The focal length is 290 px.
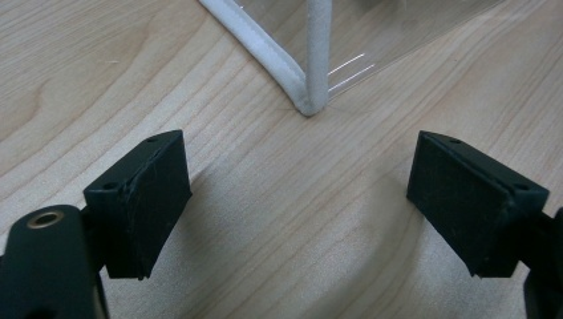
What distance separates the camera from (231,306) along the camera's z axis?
0.089 m

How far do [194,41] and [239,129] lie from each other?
51 mm

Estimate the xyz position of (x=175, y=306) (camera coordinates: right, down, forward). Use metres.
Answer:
(-0.033, 0.045, 0.089)

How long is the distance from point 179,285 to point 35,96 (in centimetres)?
10.0

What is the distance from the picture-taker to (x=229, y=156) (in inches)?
4.29

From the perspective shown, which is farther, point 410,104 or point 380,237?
point 410,104

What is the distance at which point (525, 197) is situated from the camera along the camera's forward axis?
0.187ft

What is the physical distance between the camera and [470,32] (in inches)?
5.37

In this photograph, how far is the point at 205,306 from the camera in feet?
0.291

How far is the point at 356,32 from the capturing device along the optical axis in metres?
0.135

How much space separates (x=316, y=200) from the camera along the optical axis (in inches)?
4.04

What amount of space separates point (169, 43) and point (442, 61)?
0.407ft

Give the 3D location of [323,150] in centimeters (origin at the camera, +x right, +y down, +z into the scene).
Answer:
(1.6, -0.3, 11.0)

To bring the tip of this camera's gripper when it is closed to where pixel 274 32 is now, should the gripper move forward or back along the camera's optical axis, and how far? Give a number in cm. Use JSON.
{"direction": "forward", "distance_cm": 2.7}

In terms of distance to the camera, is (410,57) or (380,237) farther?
(410,57)

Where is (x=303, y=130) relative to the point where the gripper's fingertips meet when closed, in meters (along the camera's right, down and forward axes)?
(0.004, -0.007, 0.006)

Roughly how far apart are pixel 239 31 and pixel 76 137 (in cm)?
8.0

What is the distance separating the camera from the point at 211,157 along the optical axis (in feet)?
0.356

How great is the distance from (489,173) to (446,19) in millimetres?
110

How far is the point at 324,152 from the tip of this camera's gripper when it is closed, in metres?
0.012

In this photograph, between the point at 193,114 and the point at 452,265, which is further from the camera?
the point at 193,114

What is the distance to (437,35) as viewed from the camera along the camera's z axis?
0.136 meters

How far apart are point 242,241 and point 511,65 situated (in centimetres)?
14.0

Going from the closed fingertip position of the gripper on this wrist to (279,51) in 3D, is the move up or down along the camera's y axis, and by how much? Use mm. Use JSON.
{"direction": "up", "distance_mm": 41}

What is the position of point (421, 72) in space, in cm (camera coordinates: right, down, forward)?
(6.2, -3.8, 12.6)
